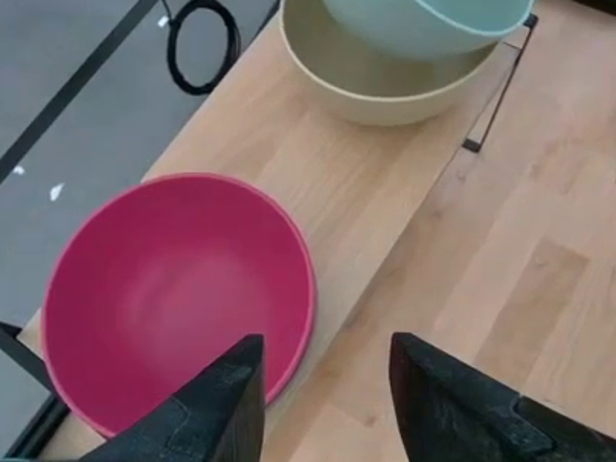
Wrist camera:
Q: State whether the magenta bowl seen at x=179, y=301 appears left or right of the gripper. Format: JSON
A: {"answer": "left"}
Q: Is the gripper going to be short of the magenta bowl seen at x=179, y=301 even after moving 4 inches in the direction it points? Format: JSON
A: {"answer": true}
